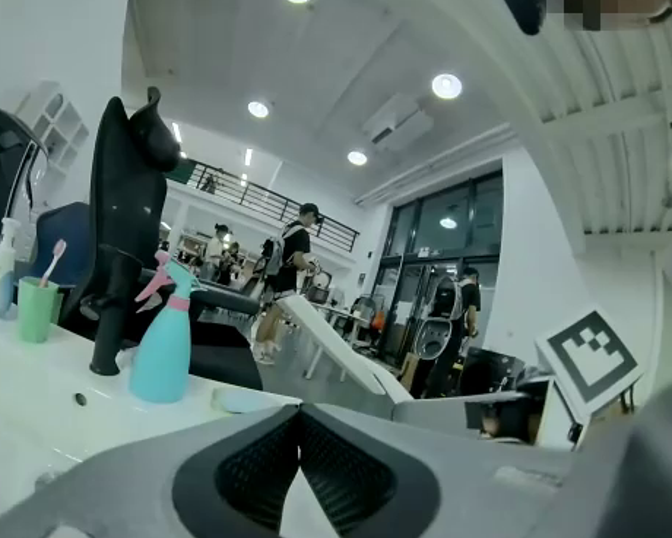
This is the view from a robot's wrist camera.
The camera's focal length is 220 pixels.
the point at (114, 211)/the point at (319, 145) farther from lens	The point at (319, 145)
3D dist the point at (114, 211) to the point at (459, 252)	4.8 m
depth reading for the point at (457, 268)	4.1 m
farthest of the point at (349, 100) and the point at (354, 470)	The point at (349, 100)
